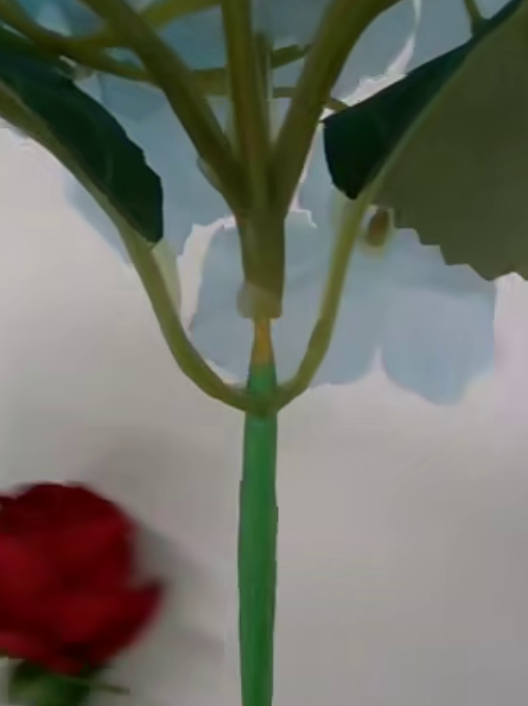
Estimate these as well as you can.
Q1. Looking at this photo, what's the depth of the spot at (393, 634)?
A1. 9.2 inches

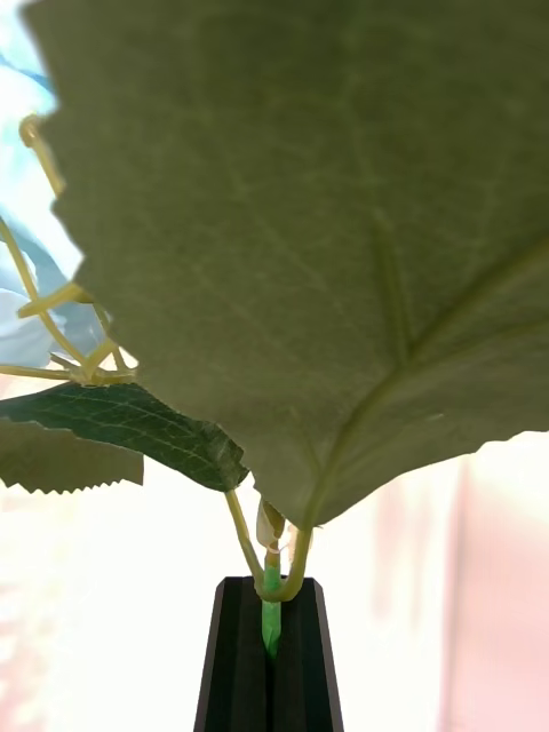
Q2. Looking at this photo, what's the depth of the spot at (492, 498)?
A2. 12.3 inches

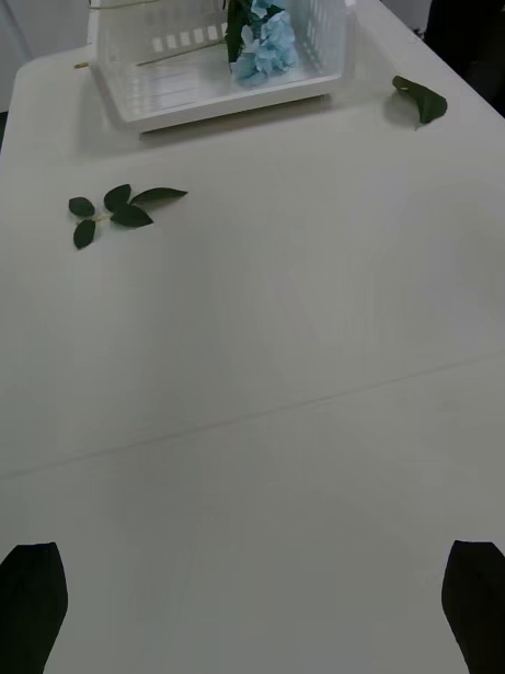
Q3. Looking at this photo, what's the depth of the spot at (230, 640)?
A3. 11.5 inches

